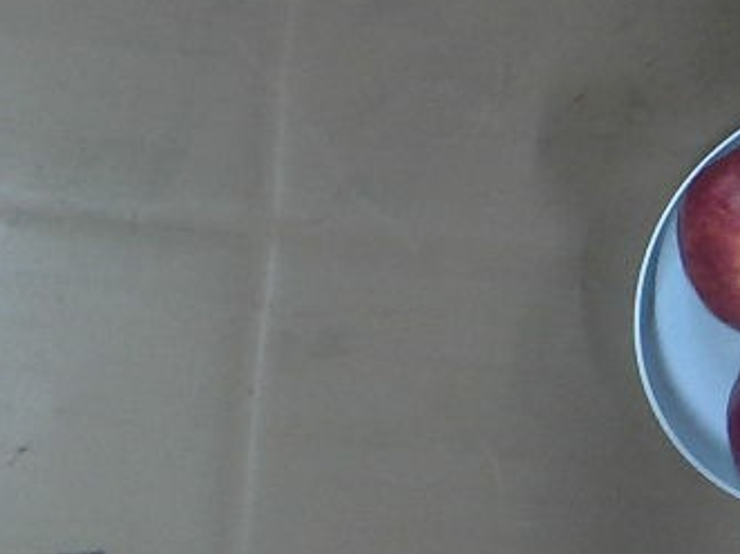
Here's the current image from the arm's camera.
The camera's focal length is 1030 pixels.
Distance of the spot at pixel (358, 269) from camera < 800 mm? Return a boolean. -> true
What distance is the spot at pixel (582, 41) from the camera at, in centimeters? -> approx. 41.4 cm
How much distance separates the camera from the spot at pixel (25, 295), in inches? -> approx. 16.9 in
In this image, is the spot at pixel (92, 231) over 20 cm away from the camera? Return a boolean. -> true
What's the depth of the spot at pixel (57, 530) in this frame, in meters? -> approx. 0.457 m
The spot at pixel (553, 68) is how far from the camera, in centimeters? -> approx. 41.6 cm
